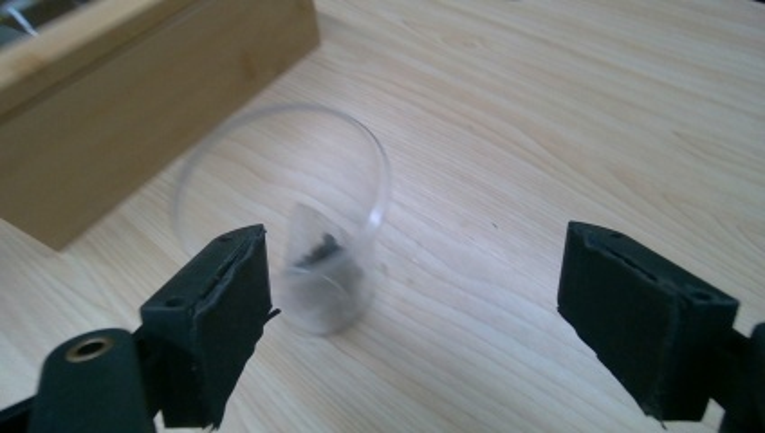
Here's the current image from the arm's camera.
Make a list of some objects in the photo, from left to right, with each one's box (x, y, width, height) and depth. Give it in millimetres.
- wooden box: [0, 0, 319, 249], 197 mm
- clear plastic cup: [173, 105, 217, 229], 244 mm

